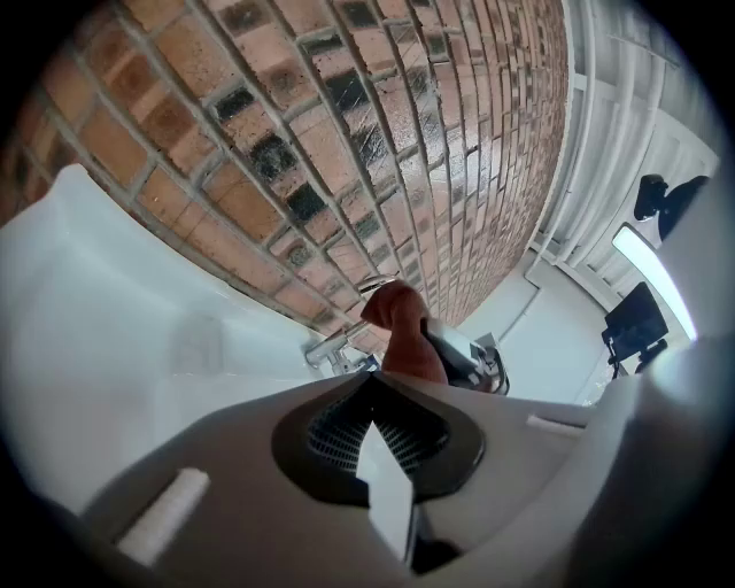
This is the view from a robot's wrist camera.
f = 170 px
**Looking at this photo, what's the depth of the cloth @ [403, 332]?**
14.9 centimeters

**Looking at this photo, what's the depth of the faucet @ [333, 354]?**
36.5 centimeters

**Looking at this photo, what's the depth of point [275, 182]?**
17.7 centimeters

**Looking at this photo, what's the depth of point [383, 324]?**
18.2 centimeters

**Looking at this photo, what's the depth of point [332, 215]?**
24.9 centimeters

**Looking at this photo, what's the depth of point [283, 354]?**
30.8 centimeters

